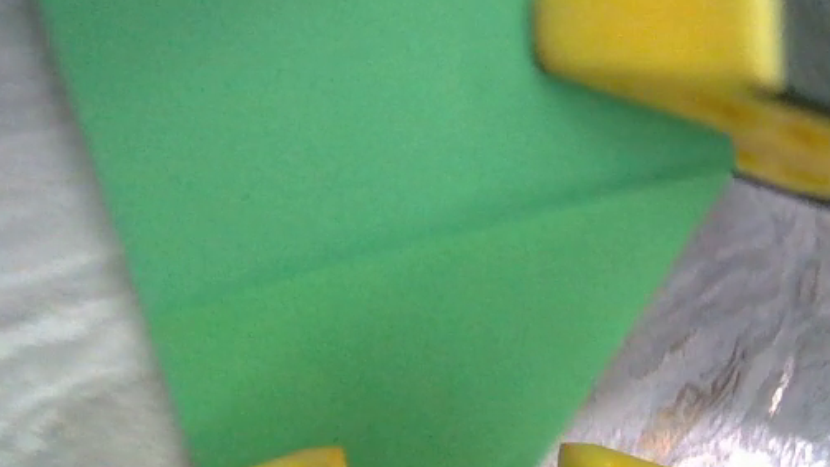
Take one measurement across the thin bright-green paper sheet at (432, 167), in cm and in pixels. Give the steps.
Real size ≈ 8.4 cm
Endpoints: (129, 259), (631, 107)
Apparent size = √((631 − 129)² + (259 − 107)²) = 525 px
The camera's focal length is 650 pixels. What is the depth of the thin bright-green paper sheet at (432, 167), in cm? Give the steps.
Distance = focal length × real size ÷ apparent size = 650 × 8.4 ÷ 525 = 10.4 cm
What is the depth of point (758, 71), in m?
0.079
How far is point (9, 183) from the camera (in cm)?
9.4
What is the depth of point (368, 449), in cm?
10.9
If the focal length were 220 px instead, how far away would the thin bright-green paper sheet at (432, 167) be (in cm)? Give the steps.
Distance = focal length × real size ÷ apparent size = 220 × 8.4 ÷ 525 = 3.5 cm
